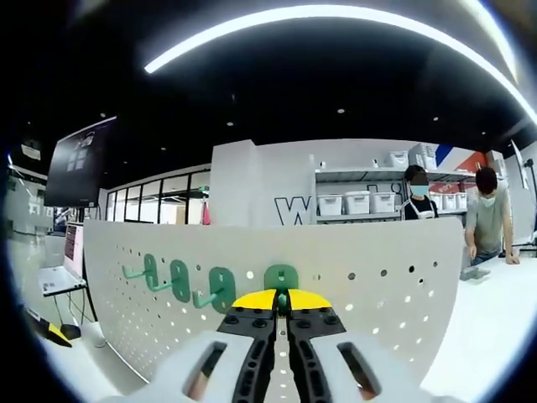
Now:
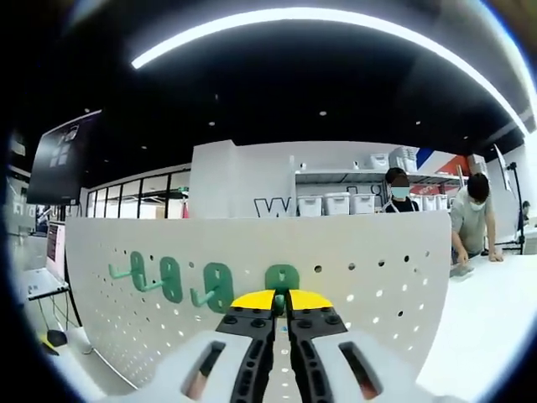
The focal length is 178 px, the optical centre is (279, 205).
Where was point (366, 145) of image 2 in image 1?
[385, 143]
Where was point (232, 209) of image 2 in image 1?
[253, 208]
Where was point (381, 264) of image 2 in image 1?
[383, 273]
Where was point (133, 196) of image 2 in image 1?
[154, 196]
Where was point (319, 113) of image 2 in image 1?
[336, 111]
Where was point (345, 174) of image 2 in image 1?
[365, 172]
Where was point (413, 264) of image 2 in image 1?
[418, 275]
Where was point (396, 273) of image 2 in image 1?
[400, 282]
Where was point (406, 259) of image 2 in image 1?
[411, 269]
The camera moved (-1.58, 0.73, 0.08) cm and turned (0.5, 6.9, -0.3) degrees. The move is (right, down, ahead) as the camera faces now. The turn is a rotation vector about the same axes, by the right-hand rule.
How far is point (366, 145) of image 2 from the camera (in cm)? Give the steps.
Match in image 1: (385, 143)
Lens distortion: too large to triangulate
Depth ≈ 268.7 cm
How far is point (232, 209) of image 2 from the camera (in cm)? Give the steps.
Match in image 1: (253, 208)
Lens distortion: small
Corrected for the turn = (253, 208) rotated by (-0.5, -6.9, 0.3) degrees = (231, 209)
Parallax in x = 231 − 232 = -1 px, too small to triangulate
Depth ≈ 261.5 cm
